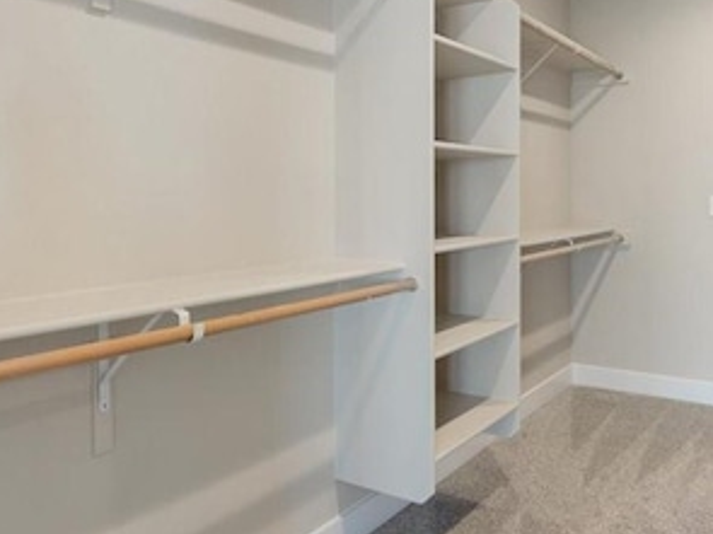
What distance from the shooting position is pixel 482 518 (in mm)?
2426

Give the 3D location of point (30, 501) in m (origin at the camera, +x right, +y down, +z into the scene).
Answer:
(-0.65, 0.46, 1.43)

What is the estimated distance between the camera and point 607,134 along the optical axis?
370cm

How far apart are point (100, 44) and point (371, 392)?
1255 millimetres

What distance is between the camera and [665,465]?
2.79 metres

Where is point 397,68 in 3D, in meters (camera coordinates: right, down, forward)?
(0.13, -0.60, 1.91)

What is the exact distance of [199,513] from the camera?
1.77 m

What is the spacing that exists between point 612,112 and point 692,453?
6.33 ft

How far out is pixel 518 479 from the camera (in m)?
2.72

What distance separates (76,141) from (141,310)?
0.46m

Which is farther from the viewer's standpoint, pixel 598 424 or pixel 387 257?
pixel 598 424

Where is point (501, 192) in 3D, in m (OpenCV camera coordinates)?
(0.57, -0.30, 2.47)

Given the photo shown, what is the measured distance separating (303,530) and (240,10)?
5.10 feet

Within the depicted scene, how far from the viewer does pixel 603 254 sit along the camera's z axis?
3795mm

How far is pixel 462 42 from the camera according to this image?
2.41m

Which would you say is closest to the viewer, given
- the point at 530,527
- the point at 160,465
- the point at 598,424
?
the point at 160,465

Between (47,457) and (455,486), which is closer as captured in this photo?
(47,457)

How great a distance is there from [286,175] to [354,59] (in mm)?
440

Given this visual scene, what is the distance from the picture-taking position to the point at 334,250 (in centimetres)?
209

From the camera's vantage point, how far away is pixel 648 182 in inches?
142

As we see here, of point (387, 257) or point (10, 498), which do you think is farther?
point (387, 257)

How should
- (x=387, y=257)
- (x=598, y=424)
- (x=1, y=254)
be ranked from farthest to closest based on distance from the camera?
(x=598, y=424)
(x=387, y=257)
(x=1, y=254)

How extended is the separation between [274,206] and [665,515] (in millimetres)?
1811
